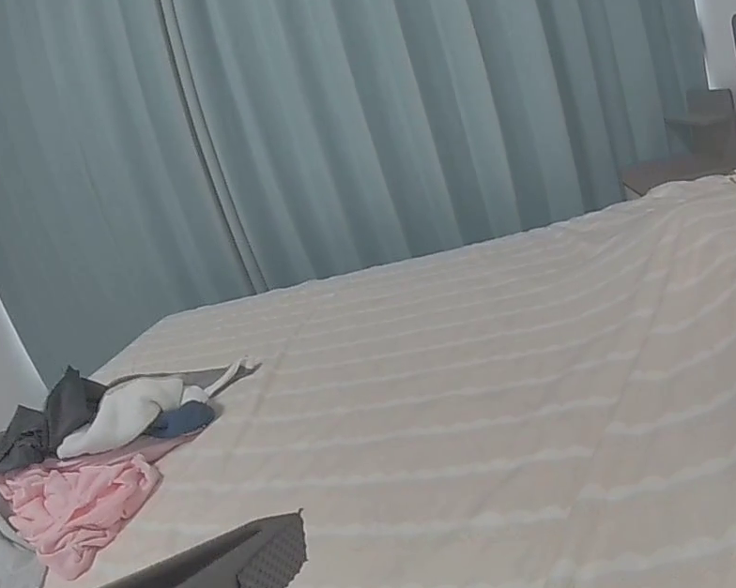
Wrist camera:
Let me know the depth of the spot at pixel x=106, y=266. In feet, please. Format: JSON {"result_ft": 6.8}
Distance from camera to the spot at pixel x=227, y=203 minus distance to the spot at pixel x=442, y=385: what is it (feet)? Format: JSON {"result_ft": 3.7}
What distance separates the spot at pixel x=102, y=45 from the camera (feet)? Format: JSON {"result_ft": 5.6}
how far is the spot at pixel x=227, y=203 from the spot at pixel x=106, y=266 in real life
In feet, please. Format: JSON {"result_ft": 2.3}
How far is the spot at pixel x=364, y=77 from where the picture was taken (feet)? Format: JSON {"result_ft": 5.0}
